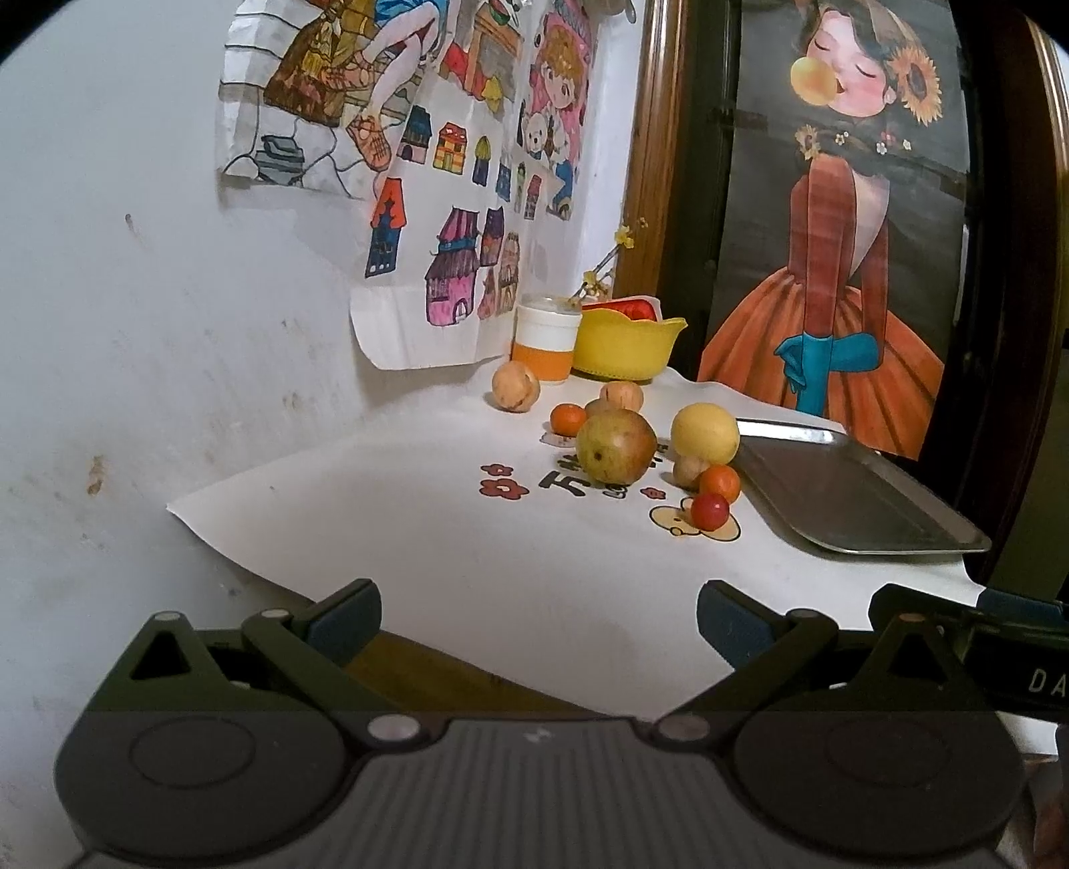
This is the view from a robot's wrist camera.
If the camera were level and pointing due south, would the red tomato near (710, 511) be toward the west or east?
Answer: West.
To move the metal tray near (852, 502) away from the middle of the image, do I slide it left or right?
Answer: Right.
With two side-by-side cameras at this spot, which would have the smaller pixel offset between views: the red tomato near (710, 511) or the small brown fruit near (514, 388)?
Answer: The small brown fruit.
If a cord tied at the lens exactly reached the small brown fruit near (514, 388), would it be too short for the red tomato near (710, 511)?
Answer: No.
